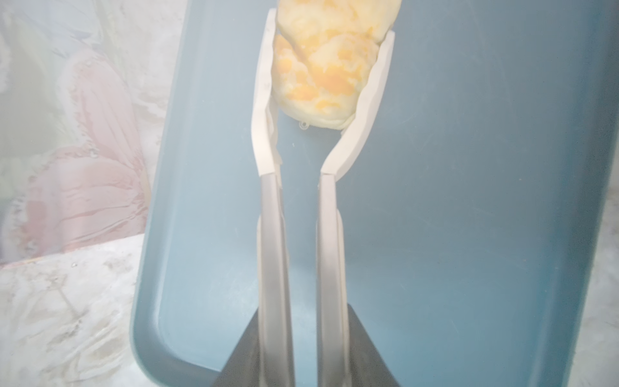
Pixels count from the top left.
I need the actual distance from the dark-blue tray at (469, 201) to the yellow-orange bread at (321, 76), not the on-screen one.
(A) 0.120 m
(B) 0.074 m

(A)

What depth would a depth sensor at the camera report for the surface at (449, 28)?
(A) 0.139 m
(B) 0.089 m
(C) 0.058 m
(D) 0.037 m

(A)

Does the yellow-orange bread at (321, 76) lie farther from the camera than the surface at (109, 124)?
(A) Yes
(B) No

(B)

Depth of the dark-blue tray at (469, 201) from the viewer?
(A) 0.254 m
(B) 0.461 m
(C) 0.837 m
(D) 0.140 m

(D)

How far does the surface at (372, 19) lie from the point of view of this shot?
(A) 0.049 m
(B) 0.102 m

(B)

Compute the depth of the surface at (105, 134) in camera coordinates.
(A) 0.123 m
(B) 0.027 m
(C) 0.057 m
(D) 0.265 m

(A)

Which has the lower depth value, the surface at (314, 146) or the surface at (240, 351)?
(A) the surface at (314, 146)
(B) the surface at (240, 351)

(B)

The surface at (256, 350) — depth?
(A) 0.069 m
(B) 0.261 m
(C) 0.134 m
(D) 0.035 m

(A)

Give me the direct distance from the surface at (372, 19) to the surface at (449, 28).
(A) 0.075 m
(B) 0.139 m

(A)

